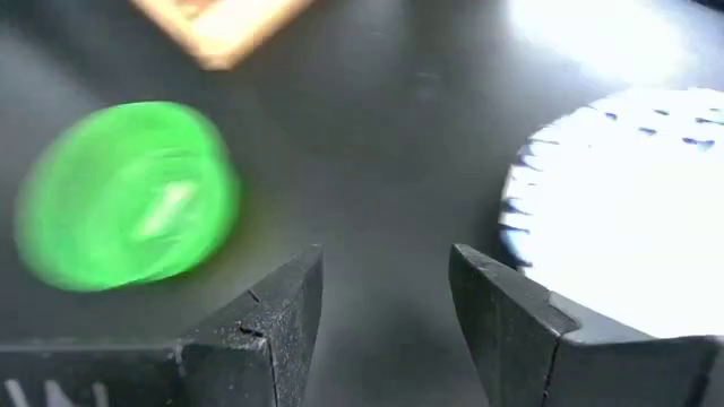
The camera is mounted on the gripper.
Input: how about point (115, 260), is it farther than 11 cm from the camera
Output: yes
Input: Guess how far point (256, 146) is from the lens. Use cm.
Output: about 28.0 cm
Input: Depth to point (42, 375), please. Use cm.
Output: about 3.6 cm
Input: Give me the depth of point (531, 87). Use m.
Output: about 0.260 m
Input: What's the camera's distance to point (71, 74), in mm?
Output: about 342 mm
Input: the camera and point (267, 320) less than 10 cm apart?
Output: yes
